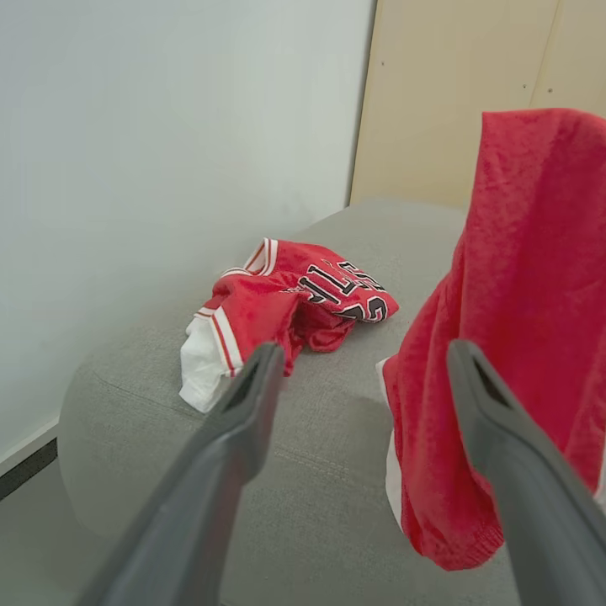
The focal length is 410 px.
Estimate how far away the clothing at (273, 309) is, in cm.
45.6
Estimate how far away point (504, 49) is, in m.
1.061
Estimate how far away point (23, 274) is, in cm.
56.0
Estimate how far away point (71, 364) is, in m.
0.673
